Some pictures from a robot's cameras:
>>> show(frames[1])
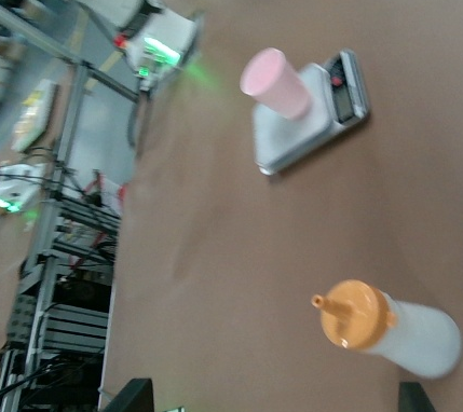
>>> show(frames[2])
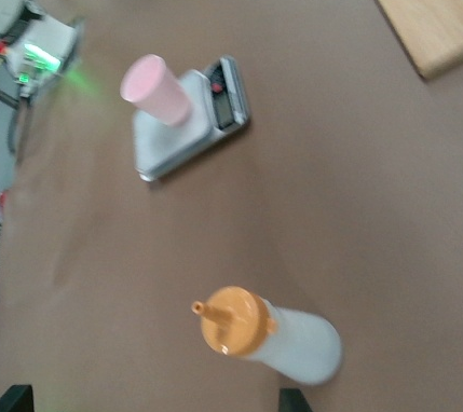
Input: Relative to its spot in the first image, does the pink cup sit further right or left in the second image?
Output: Left.
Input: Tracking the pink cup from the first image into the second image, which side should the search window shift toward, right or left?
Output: Left.
